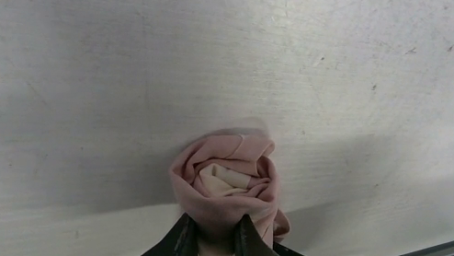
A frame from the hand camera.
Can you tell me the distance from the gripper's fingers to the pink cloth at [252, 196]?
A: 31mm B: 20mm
B: 20mm
